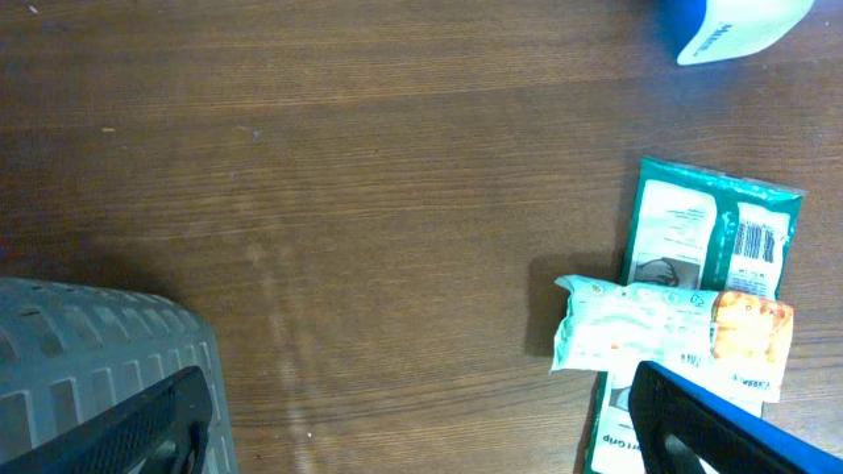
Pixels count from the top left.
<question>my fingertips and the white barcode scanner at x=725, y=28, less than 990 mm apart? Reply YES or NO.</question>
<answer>YES</answer>
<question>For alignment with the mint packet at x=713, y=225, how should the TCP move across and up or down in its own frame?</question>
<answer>244 mm to the right, then 75 mm down</answer>
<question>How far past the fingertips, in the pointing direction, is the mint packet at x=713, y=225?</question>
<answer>around 254 mm</answer>
